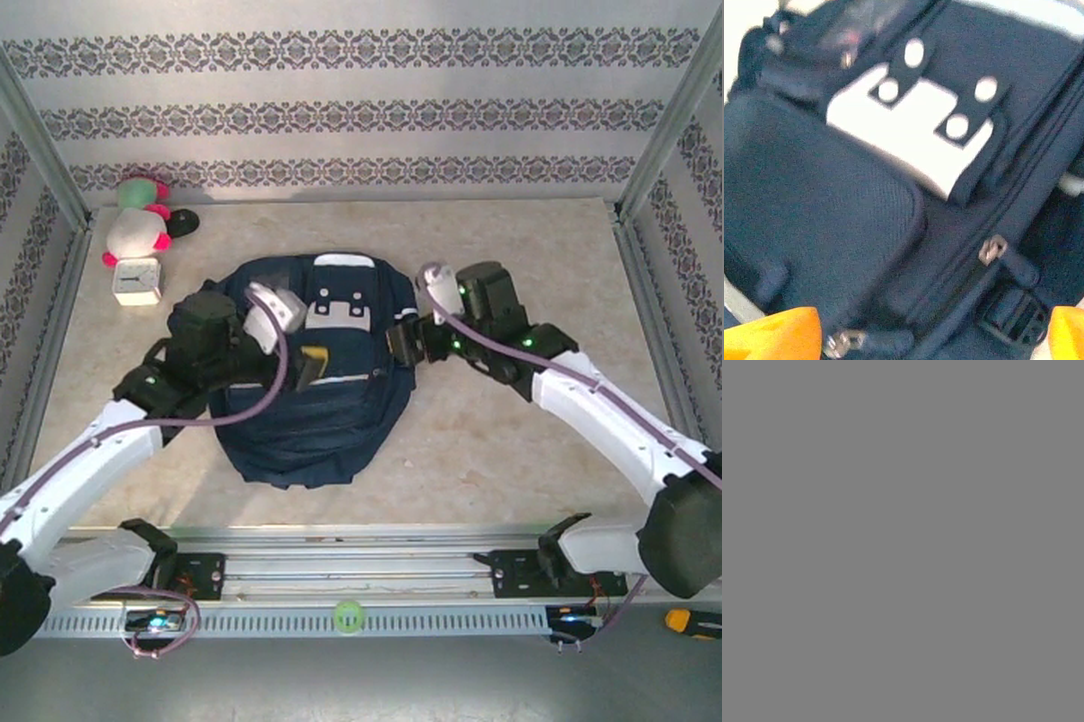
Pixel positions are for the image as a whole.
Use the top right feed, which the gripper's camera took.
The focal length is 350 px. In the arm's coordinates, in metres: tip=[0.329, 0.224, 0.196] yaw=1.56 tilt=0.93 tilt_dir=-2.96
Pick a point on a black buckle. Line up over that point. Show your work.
Black buckle: at (1014, 317)
Going straight down, the gripper lands at: (990, 345)
Error right in the picture: about 0.016 m
Error up in the picture: about 0.014 m
Picture right, in the arm's axes = (cos(yaw), sin(yaw)) = (cos(1.56), sin(1.56)) = (0.011, 1.000)
Picture up, in the arm's axes = (-sin(yaw), cos(yaw)) = (-1.000, 0.011)
Move = error right * picture right + error up * picture up = 0.016 * (0.011, 1.000) + 0.014 * (-1.000, 0.011) = (-0.014, 0.016) m
New position = tip + move = (0.329, 0.224) + (-0.014, 0.016) = (0.315, 0.240) m
Length of the move = sqrt((-0.014)^2 + 0.016^2) = 0.021 m
Already lined up (within 0.02 m)? 0.021 >= 0.02, so no
